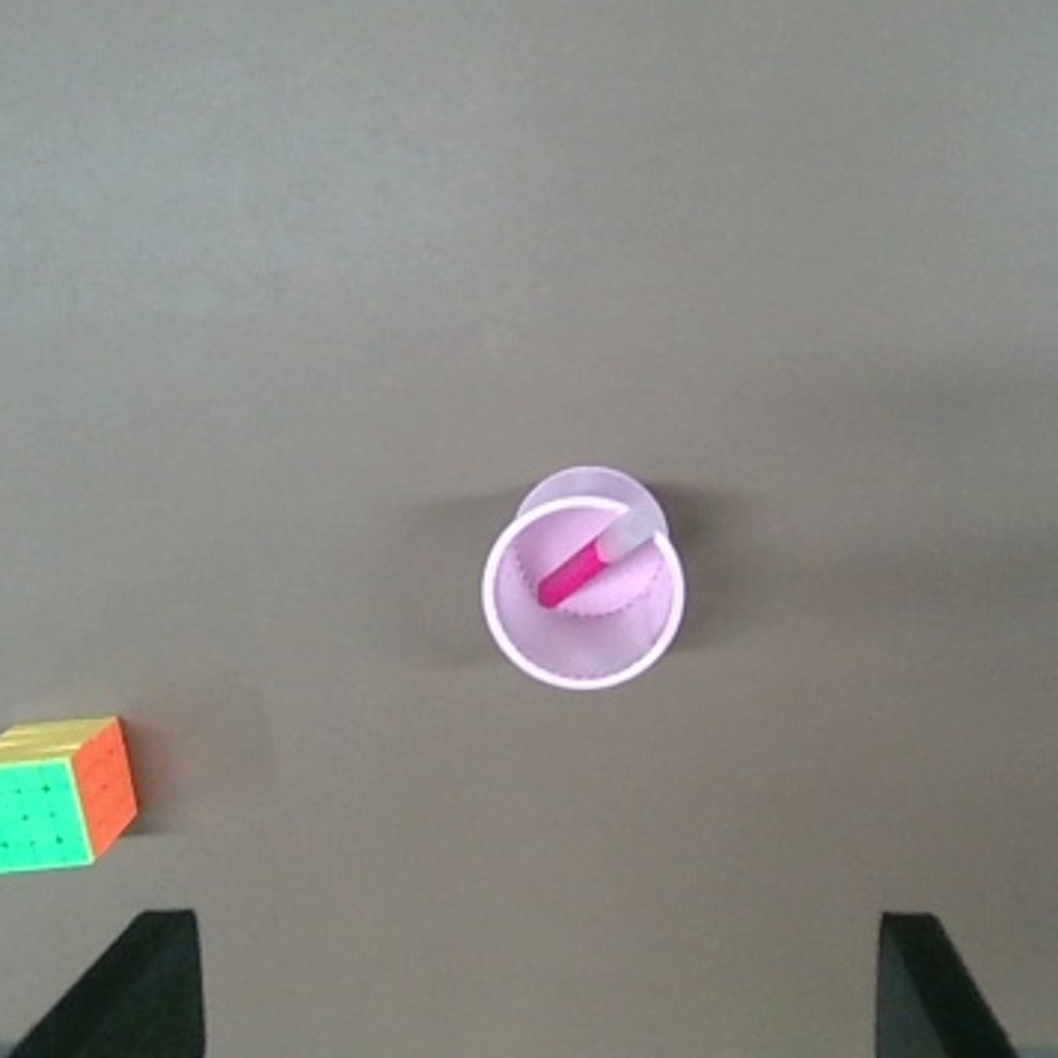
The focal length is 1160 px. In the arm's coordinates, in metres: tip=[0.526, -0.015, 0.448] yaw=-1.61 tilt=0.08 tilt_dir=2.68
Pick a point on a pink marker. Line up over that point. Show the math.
Pink marker: pixel (637, 530)
Where the gripper would land: (619, 559)
Gap right in the picture ~ 0.008 m
Gap up in the picture ~ 0.014 m
Picture right, in the arm's axes = (cos(yaw), sin(yaw)) = (cos(-1.61), sin(-1.61)) = (-0.039, -0.999)
Picture up, in the arm's axes = (-sin(yaw), cos(yaw)) = (0.999, -0.039)
Move = gap right * picture right + gap up * picture up = 0.008 * (-0.039, -0.999) + 0.014 * (0.999, -0.039) = (0.014, -0.009) m
Goal = tip + move = (0.526, -0.015) + (0.014, -0.009) = (0.540, -0.024) m
Length of the move = sqrt(0.014**2 + (-0.009)**2) = 0.017 m
Already lined up (within 0.02 m)? 0.017 < 0.02, so yes
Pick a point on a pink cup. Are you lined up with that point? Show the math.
Pink cup: pixel (589, 643)
Where the gripper would land: (619, 559)
Gap right in the picture ~ -0.018 m
Gap up in the picture ~ -0.052 m
Picture right, in the arm's axes = (cos(yaw), sin(yaw)) = (cos(-1.61), sin(-1.61)) = (-0.039, -0.999)
Picture up, in the arm's axes = (-sin(yaw), cos(yaw)) = (0.999, -0.039)
Move = gap right * picture right + gap up * picture up = -0.018 * (-0.039, -0.999) + (-0.052) * (0.999, -0.039) = (-0.051, 0.020) m
Goal = tip + move = (0.526, -0.015) + (-0.051, 0.020) = (0.475, 0.005) m
Length of the move = sqrt((-0.051)**2 + 0.020**2) = 0.055 m
Lined up (within 0.02 m)? 0.055 >= 0.02, so no
